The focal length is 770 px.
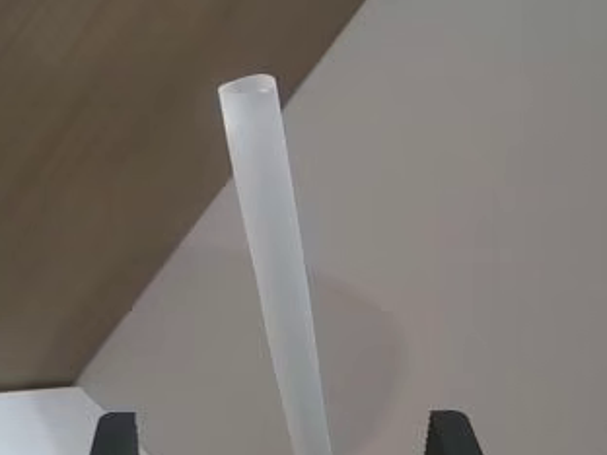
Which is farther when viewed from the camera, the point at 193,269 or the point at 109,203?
the point at 193,269

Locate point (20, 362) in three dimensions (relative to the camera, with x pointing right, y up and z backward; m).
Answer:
(-0.255, -0.122, -0.667)

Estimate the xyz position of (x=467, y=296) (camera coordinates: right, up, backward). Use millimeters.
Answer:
(144, -62, -682)

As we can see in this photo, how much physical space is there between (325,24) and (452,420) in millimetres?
592

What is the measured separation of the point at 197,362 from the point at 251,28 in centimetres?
32.9

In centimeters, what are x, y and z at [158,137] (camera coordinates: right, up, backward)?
(-11.5, 7.1, -60.8)

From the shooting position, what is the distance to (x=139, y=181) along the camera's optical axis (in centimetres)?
62.8

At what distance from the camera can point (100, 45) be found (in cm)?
48.0

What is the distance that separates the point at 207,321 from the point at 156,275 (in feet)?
0.24

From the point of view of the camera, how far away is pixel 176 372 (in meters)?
0.76

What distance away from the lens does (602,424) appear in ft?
2.07

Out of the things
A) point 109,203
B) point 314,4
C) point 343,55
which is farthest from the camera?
point 343,55

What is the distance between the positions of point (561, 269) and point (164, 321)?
0.38 metres

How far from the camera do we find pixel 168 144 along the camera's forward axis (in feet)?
2.06

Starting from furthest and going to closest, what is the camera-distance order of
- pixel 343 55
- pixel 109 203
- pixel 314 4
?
1. pixel 343 55
2. pixel 314 4
3. pixel 109 203

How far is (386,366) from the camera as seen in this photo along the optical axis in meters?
0.70

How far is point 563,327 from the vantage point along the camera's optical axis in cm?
65.1

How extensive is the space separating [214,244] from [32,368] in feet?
0.70

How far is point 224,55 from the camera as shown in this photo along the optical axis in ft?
2.00

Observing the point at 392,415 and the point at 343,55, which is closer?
the point at 392,415

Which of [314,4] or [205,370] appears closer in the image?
[314,4]

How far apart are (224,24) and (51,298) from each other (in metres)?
0.27

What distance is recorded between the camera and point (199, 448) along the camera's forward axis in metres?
0.74
